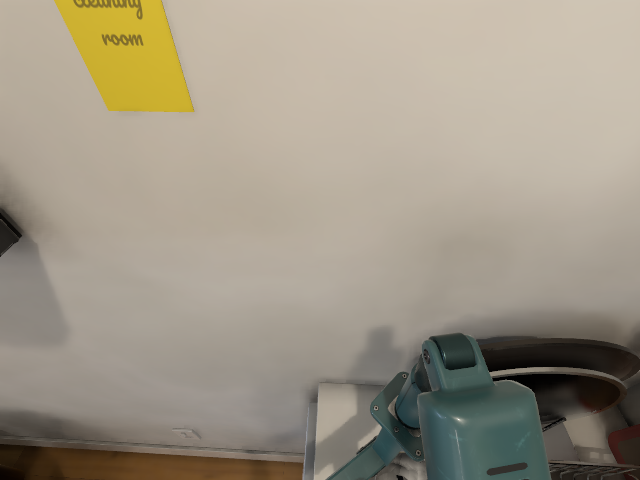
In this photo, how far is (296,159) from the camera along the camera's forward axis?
0.290 m

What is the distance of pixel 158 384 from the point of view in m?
0.752

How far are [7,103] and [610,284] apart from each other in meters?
0.685

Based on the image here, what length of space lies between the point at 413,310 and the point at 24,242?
540 millimetres

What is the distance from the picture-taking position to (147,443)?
1.268 metres

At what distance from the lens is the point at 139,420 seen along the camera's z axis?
1009 mm

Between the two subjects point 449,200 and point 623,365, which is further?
point 623,365

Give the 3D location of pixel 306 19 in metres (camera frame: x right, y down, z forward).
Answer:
(-0.009, -0.153, 0.212)

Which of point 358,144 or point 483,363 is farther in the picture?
point 358,144

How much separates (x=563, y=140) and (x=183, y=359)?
0.705 m

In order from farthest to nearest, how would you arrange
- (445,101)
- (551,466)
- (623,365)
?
1. (551,466)
2. (623,365)
3. (445,101)

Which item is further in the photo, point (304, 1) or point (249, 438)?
point (249, 438)

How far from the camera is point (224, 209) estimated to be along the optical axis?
13.33 inches

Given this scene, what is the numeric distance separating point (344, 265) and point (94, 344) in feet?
1.816

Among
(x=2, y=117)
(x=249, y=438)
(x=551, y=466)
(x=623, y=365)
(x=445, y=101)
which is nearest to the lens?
(x=445, y=101)

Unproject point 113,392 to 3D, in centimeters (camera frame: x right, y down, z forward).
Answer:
(-55.2, 40.8, 81.5)

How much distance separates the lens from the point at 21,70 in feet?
0.805

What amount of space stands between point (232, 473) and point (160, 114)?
1.527 m

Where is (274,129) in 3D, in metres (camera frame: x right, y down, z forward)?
(-0.040, -0.098, 0.270)

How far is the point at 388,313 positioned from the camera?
471 mm

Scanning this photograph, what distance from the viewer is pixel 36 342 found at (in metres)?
0.614

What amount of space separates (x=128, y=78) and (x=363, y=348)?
51.1 cm

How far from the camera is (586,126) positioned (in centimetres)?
25.4
